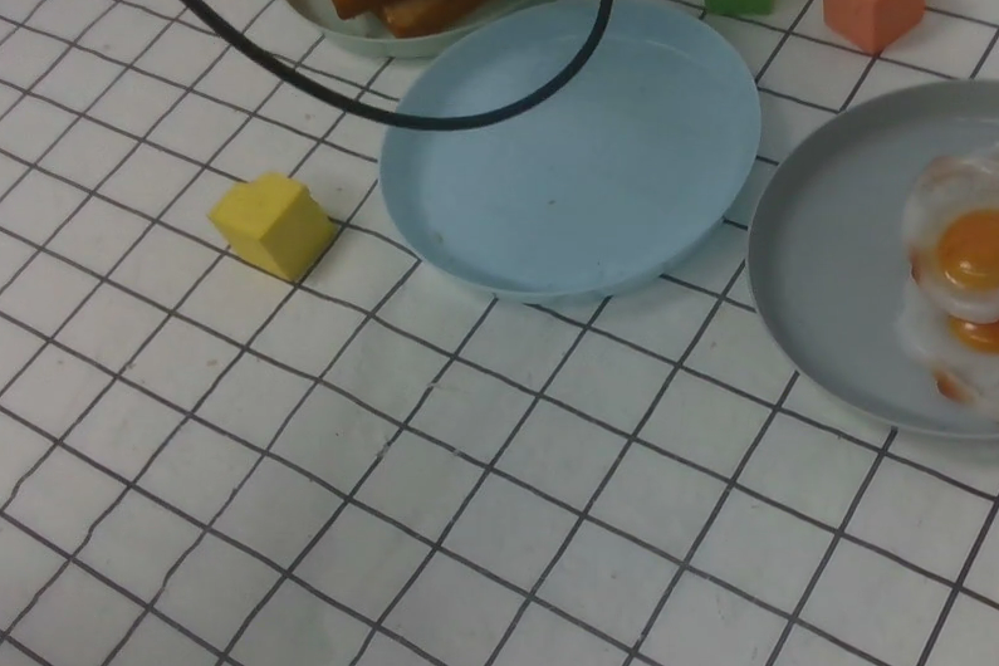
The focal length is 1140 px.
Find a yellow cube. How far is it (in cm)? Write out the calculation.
Position in the image: (279, 230)
Endpoints: (244, 258), (305, 188)
Apparent span = √((305 − 244)² + (258 − 188)²) = 93 px
Actual span ≈ 4.5 cm
Depth = focal length × actual span ÷ apparent span = 1140 × 4.5 ÷ 93 = 55.2 cm
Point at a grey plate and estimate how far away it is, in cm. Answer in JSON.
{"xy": [826, 262], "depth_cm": 51.1}
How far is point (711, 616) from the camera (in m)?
0.442
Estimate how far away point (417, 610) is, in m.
0.463
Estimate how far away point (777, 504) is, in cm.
46.0
